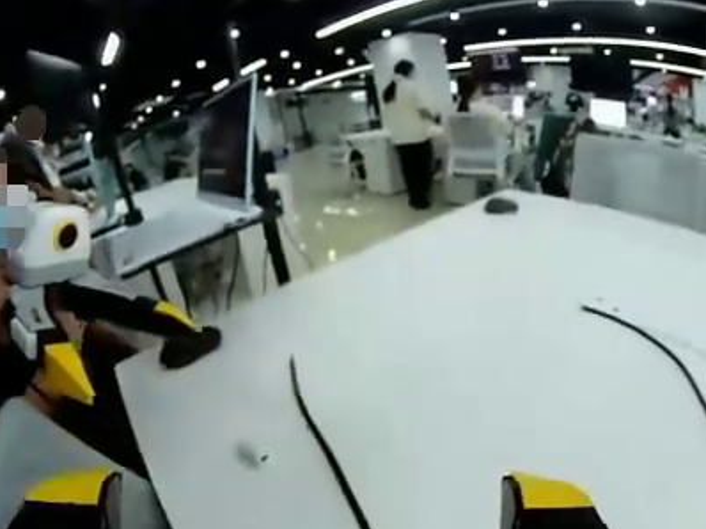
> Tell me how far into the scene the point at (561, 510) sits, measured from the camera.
7.0 centimeters
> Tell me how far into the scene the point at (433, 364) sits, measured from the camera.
42.5 centimeters
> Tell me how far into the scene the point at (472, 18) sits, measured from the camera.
477.8 centimeters
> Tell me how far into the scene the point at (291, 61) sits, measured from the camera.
528.7 centimeters
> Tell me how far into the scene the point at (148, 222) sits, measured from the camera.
76.4 centimeters
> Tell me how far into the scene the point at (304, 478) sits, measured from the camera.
29.2 centimeters
